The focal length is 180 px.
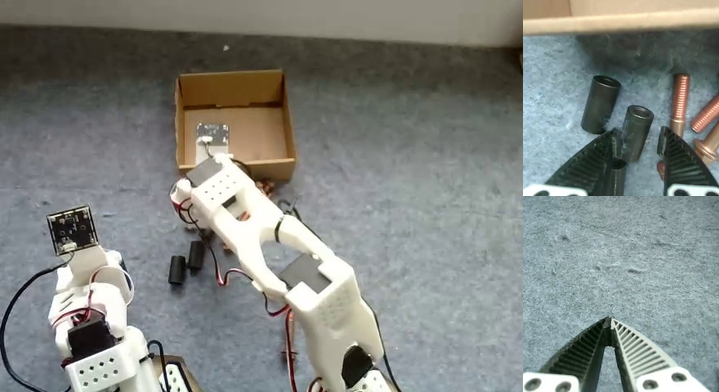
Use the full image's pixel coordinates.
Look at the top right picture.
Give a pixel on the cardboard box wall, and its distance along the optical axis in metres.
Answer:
(634, 21), 0.060 metres

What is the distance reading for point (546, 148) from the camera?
146 mm

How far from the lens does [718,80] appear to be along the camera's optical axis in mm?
112

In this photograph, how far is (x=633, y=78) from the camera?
0.120m

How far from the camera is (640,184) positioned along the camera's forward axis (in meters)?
0.145

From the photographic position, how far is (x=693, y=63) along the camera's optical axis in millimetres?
111

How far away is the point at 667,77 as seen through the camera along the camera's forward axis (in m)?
0.116

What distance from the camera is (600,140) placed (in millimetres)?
110

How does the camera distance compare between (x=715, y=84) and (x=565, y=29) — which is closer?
(x=565, y=29)

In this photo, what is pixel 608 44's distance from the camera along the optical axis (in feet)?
0.380

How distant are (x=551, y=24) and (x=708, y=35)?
8.5 centimetres

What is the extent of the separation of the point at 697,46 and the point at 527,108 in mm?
122

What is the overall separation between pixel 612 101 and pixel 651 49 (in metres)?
0.040

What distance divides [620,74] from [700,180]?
2.95 inches

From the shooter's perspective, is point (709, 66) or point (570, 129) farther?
point (570, 129)

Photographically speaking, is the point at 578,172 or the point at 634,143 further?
the point at 634,143

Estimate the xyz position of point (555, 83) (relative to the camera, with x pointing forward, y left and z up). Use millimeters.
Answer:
(129, 44, 10)

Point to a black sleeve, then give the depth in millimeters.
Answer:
(637,129), 109 millimeters

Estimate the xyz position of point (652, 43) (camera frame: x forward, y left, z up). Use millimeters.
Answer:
(111, -19, 33)
